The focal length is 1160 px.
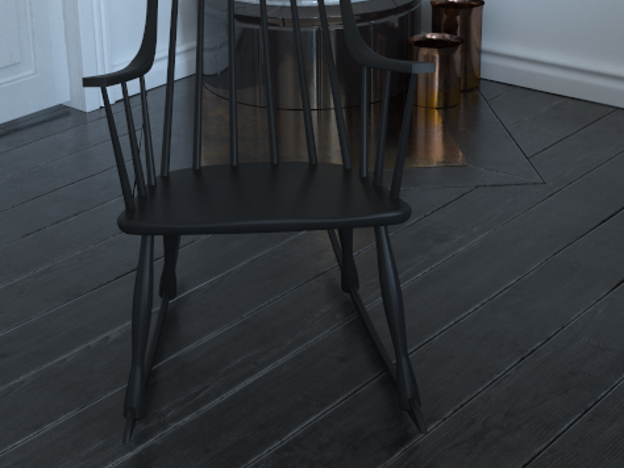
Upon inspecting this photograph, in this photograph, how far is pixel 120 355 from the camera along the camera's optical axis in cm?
237

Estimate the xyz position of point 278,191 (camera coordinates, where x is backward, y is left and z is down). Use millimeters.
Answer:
(-2193, 63, -81)

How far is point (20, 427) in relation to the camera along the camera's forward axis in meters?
2.14

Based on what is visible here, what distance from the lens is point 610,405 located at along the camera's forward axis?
7.30 feet

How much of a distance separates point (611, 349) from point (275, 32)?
1.61 meters

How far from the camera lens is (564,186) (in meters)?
3.13

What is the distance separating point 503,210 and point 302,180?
87cm

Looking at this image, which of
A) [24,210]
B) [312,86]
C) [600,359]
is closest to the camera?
[600,359]

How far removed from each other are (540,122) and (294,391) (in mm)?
1618

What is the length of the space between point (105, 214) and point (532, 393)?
1225 mm

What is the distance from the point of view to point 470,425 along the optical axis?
217 cm

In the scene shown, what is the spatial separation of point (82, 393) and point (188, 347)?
26 cm

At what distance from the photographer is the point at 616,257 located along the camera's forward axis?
2763mm

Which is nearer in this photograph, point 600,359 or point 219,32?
point 600,359

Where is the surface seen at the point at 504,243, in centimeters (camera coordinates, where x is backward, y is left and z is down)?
(-282, -45, 2)

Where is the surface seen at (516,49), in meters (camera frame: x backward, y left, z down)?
(-3.85, -0.67, -0.61)

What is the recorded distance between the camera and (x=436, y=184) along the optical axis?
314cm

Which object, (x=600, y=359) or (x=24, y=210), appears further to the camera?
(x=24, y=210)

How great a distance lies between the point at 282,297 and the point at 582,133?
1309 mm

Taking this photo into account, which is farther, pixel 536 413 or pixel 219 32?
pixel 219 32

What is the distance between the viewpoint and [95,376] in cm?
230

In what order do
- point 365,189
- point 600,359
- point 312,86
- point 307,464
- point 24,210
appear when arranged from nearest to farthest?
1. point 307,464
2. point 365,189
3. point 600,359
4. point 24,210
5. point 312,86

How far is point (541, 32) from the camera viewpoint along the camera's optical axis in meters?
3.77
